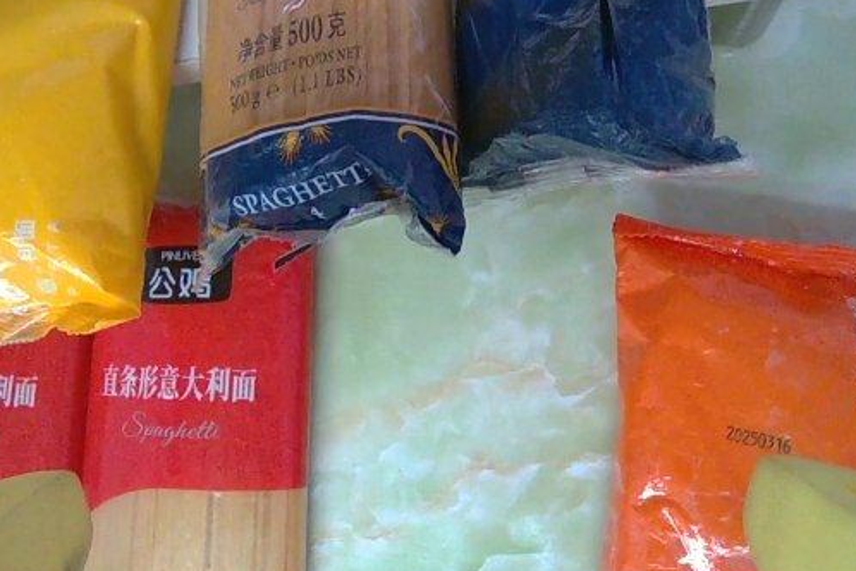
**Pulled directly away from the camera, would the long narrow red-labelled spaghetti pack located at (195, 473) lead the way ahead of the dark blue Moli Pasta pack located at (583, 45)?**
yes

**Putting the yellow pack located at (26, 198) into the spot the windowed spaghetti pack located at (327, 131) currently occupies means moving it which way in the image, left or right?**
right

**A sideways reach starts at the windowed spaghetti pack located at (327, 131) and ends at the dark blue Moli Pasta pack located at (583, 45). Which image direction is that, left or right?**
right

**If the long narrow red-labelled spaghetti pack located at (195, 473) and the dark blue Moli Pasta pack located at (583, 45) were slid sideways until both sat on one line of sight from the camera, which would be hidden behind the other, the dark blue Moli Pasta pack located at (583, 45) or the long narrow red-labelled spaghetti pack located at (195, 473)?**
the long narrow red-labelled spaghetti pack

**If the dark blue Moli Pasta pack located at (583, 45) slid into the yellow pack located at (26, 198), which way would the yellow pack located at (26, 198) get knocked from the camera's view, right or left?**
left

